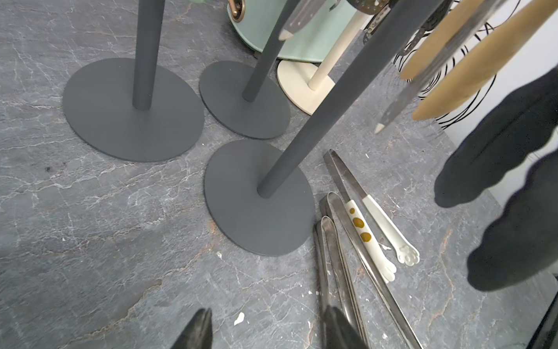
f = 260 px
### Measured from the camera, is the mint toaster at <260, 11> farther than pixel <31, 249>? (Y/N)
Y

